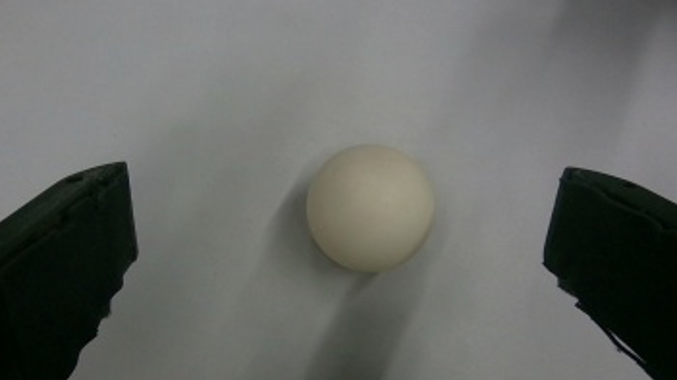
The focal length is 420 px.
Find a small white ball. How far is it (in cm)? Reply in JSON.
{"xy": [369, 209], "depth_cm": 11.9}
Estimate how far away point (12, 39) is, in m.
0.179
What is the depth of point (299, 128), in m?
0.169
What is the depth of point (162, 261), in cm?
14.3
